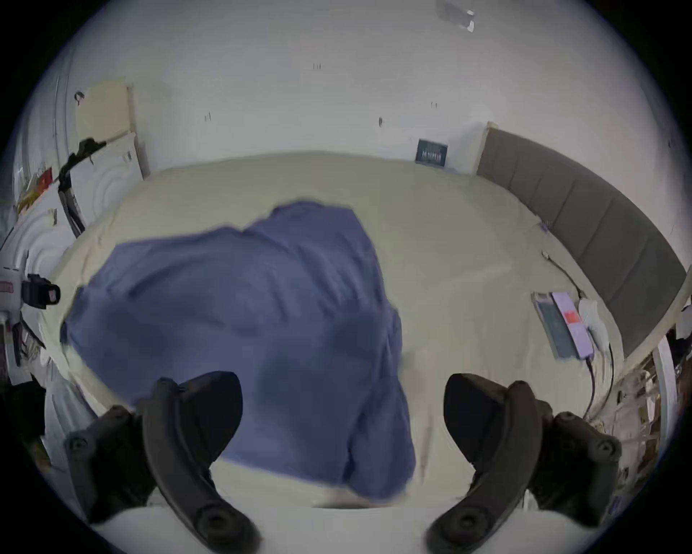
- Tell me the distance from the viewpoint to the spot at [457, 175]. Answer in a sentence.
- The spot at [457, 175] appears at a camera distance of 843 mm.
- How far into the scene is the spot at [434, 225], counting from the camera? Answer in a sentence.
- Relative to the camera, the spot at [434, 225] sits at a depth of 425 mm.
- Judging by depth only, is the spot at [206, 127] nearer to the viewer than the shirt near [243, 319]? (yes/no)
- no
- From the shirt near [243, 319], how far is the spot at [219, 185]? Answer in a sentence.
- Going straight from the shirt near [243, 319] to the spot at [219, 185] covers 638 mm.
